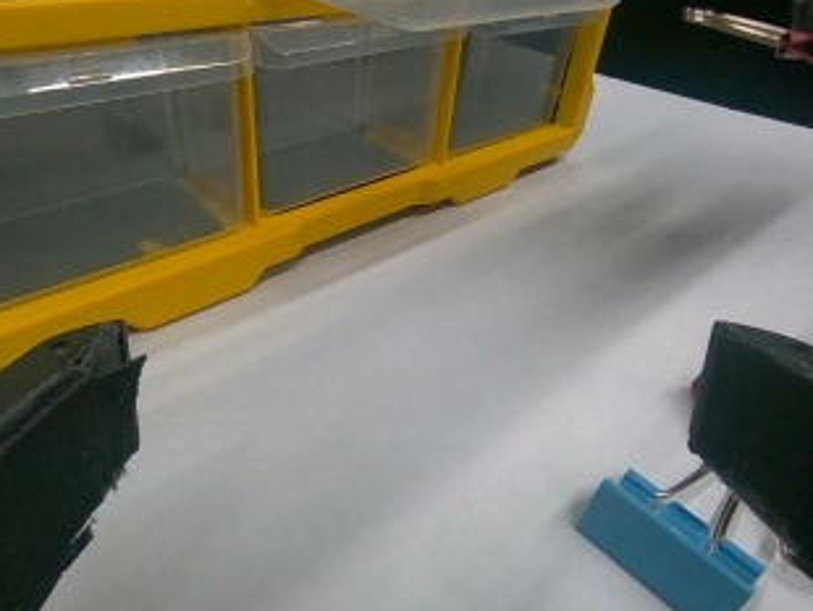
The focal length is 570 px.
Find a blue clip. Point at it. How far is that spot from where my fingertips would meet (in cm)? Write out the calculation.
Where the fingertips would meet: at (410, 342), depth ≈ 11.4 cm
Blue clip: at (646, 531), depth ≈ 15.4 cm
Ahead = object depth - fingertip depth = 15.4 - 11.4 = 4.0 cm
Right of the fingertips ≈ 6.8 cm
Down from the fingertips ≈ 5.4 cm
Distance = √(ahead² + right² + down²) = √(4.0² + 6.8² + 5.4²) = 9.6 cm
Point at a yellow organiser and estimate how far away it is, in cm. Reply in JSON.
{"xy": [66, 140], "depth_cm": 18.4}
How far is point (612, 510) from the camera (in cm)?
16.1
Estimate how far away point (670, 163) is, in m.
0.405
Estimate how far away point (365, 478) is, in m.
0.183
